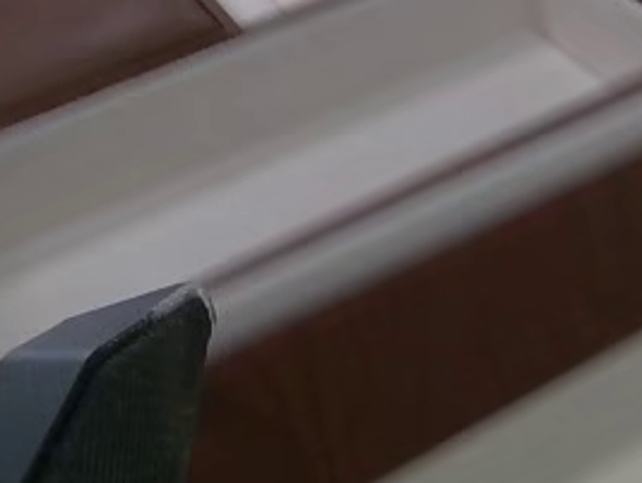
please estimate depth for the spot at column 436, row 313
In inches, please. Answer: 6.4 in
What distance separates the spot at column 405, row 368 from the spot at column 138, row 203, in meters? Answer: 0.087 m
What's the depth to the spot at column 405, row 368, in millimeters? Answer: 168 mm
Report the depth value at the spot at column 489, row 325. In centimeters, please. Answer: 17.1 cm
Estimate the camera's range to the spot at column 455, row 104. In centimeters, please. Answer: 23.9 cm
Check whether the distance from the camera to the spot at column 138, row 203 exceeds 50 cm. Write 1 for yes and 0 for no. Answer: 0
